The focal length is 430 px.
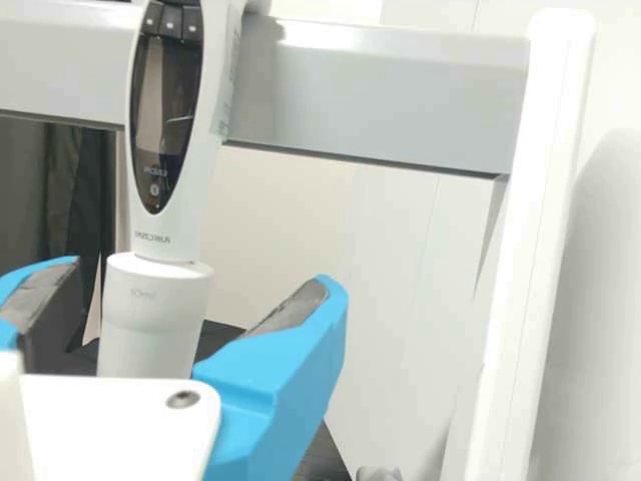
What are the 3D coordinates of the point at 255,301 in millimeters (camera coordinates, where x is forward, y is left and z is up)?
(1124, 177, -157)

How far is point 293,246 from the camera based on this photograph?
3.492 ft

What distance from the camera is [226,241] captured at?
1109 mm

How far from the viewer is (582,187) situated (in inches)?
7.83

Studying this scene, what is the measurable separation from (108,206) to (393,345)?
1007mm

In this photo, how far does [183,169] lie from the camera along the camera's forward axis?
0.486 ft

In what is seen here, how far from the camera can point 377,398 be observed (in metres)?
0.357

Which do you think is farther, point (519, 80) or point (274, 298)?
point (274, 298)

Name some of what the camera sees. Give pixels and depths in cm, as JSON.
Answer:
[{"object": "white rack", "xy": [507, 302], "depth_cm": 15.5}, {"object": "electronic pipette", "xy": [160, 225], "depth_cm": 15.0}]

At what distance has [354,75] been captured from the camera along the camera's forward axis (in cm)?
16.6

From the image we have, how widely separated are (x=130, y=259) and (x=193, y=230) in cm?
2.4

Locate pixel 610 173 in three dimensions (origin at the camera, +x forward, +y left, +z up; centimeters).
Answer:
(18.6, -12.1, 2.8)

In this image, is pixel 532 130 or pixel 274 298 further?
pixel 274 298

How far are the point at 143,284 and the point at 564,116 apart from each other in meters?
0.154

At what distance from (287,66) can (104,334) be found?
120mm

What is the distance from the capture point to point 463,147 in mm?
163

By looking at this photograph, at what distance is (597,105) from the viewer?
19.4 cm
